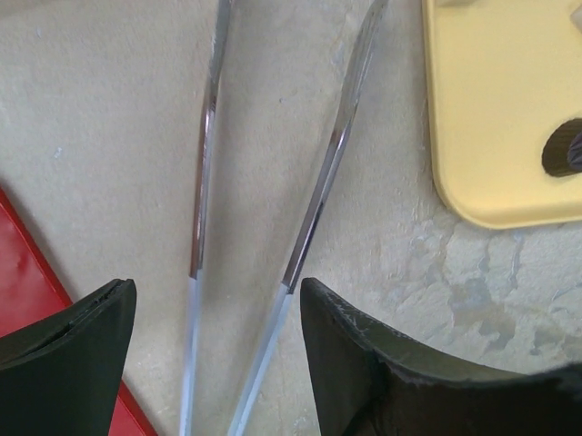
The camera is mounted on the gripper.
Query: Which half of the picture (right or left) would you mask so that the dark oval chocolate seen at (580, 144) stays visible?
A. left
B. right
Result: A
Query: With 12 o'clock as straight ahead, which is closer to the direction of the dark oval chocolate seen at (580, 144) for a viewer at the camera looking where it looks: 9 o'clock or 3 o'clock?
A. 3 o'clock
B. 9 o'clock
Result: A
Query: Would it be wrong to say the part of the yellow tray seen at (521, 77) is in the left half of the picture?
A. yes
B. no
Result: A
